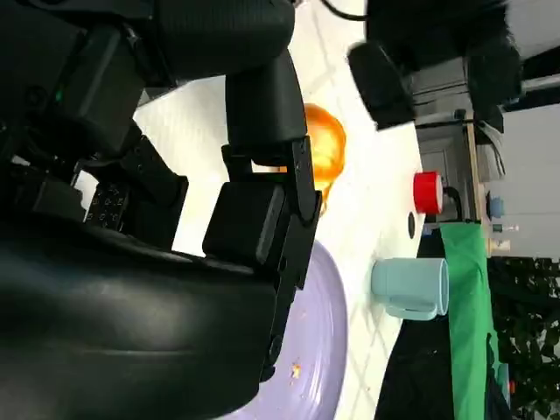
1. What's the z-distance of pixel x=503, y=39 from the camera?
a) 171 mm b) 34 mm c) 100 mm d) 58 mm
a)
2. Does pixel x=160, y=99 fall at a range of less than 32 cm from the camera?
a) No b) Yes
b)
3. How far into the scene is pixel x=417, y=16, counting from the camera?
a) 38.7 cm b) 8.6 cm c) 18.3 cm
c)
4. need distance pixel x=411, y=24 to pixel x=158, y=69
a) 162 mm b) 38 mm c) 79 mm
a)
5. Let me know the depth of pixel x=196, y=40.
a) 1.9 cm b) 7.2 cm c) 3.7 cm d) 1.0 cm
b)
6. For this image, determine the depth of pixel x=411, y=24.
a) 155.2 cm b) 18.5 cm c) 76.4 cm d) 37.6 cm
b)
